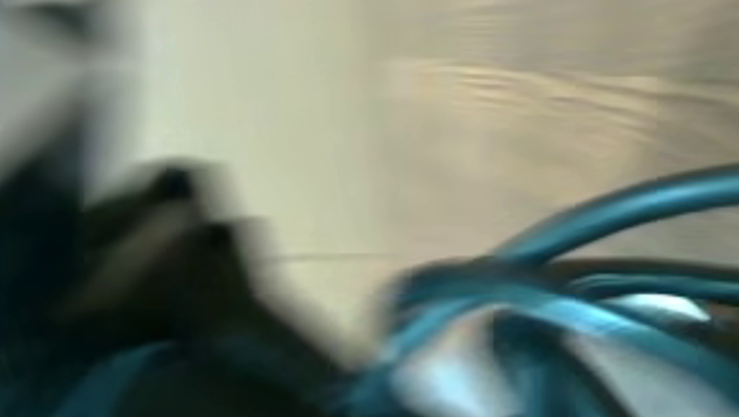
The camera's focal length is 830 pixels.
1. whats closer to the camera the point at 494,216 or the point at 272,175
Options: the point at 272,175 | the point at 494,216
the point at 494,216
2. is the point at 185,285 closer than 36 centimeters to the camera
Options: No | Yes
Yes
3. distance camera the point at 382,14
Options: 43.9 centimeters | 87.5 centimeters
87.5 centimeters
